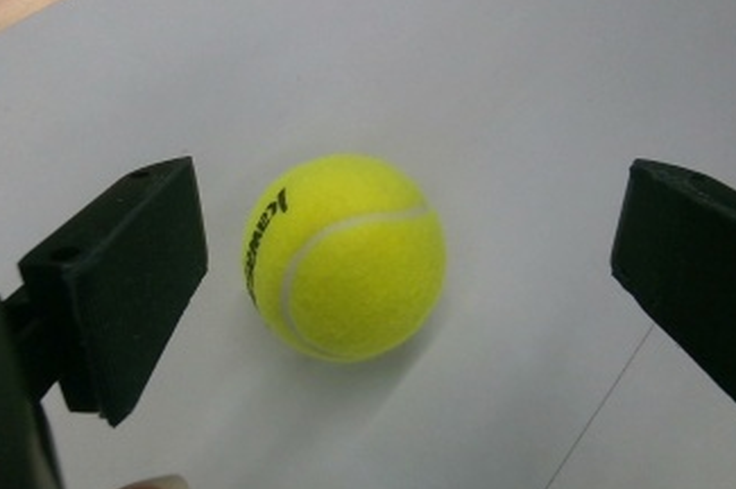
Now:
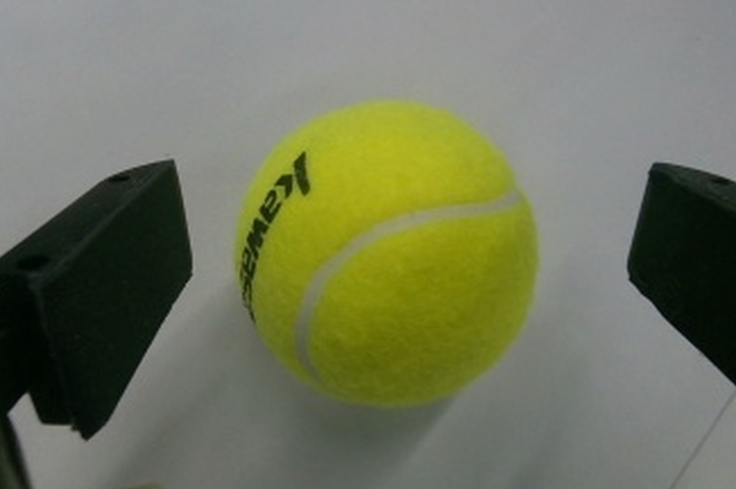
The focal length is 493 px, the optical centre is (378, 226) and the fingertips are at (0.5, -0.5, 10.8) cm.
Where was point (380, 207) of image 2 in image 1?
[329, 215]
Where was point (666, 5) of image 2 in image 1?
[563, 76]
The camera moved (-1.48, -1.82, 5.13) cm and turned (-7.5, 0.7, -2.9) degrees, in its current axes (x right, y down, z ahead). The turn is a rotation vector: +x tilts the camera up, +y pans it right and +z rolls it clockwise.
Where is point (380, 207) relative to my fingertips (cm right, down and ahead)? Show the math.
Match in image 1: (329, 215)
Lens distortion: small
Without the rotation = (329, 215) rotated by (7.5, -0.7, 2.9) degrees = (325, 147)
Shift in y = 147 − 207 = -60 px
Pixels from centre = 147 − 226 = -79 px
Depth = (focal length × move down − pixels from centre × move ahead) / shift = (493 × (-1.82) − (-79) × 5.13) / (-60) = (-897.26 − (-405.27)) / (-60) = -491.99 / (-60) = 8.2 cm
Right of the camera = (x − centre x) × depth / focal length = (380 − 378) × 8.2 / 493 = 0.0 cm
Down from the camera = (y − centre y) × depth / focal length = (207 − 226) × 8.2 / 493 = -0.3 cm
From the fingertips = (right, down, depth) − fingertips = (0.0, -0.3, 8.2) − (0.5, -0.5, 10.8) = (-0.5, 0.2, -2.6) cm
Would closing now pinch that exact spot? yes
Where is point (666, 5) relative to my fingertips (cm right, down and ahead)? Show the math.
Match in image 1: (563, 76)
Lens distortion: small
Without the rotation = (563, 76) rotated by (7.5, -0.7, 2.9) degrees = (574, 13)
Shift in x = 574 − 666 = -92 px
Pixels from centre = 574 − 378 = 196 px
Depth = (focal length × move right − pixels from centre × move ahead) / shift = (493 × (-1.48) − 196 × 5.13) / (-92) = (-729.64 − 1005.48) / (-92) = -1735.12 / (-92) = 18.9 cm
Right of the camera ≈ 11.2 cm
Down from the camera ≈ -8.6 cm
From the fingertips = (right, down, depth) − fingertips = (11.2, -8.6, 18.9) − (0.5, -0.5, 10.8) = (10.7, -8.1, 8.1) cm
Would closing now pinch that exact spot? no
